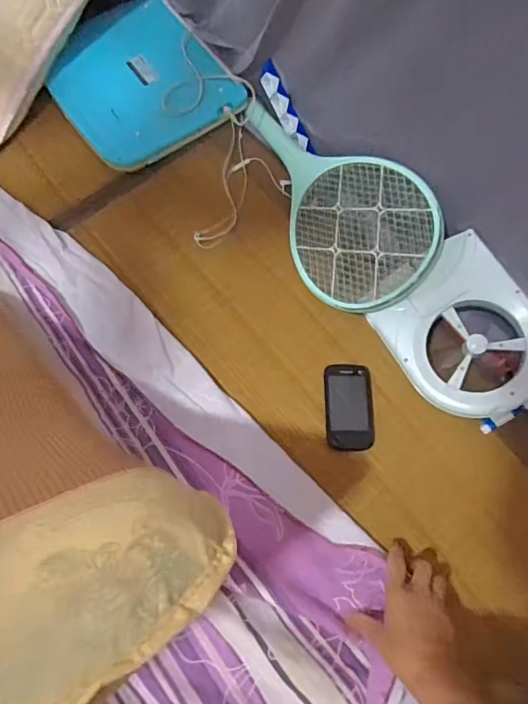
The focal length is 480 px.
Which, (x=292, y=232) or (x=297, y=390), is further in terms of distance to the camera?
(x=292, y=232)

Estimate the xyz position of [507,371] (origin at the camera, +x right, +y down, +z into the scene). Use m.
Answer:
(0.329, 0.027, 0.651)

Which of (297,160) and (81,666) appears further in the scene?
(297,160)

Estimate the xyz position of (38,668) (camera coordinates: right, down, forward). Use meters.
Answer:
(-0.100, 0.141, 0.215)

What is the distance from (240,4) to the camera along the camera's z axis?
716 millimetres

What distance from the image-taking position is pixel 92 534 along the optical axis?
261 millimetres

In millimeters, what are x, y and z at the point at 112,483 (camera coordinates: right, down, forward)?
(-95, 82, 302)

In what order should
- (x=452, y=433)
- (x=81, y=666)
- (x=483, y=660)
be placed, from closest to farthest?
(x=81, y=666) → (x=483, y=660) → (x=452, y=433)

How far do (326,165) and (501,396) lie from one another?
0.423 metres

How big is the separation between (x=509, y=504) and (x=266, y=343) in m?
0.370

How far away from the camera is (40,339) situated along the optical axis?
63.6cm

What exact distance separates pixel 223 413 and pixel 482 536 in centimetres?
35.4

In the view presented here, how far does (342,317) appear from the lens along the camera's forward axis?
685 mm

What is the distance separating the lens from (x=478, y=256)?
63.0 centimetres

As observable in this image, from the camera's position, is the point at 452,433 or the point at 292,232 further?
the point at 292,232

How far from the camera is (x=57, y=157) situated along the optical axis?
0.756 meters

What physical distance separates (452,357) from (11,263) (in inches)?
25.44

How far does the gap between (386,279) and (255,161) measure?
303mm

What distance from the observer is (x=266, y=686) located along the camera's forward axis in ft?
1.739

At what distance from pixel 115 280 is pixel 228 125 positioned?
323mm

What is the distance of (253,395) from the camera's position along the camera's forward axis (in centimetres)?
64.1

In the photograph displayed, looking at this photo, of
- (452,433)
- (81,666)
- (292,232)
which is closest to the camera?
(81,666)

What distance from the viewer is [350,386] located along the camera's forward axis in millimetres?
644
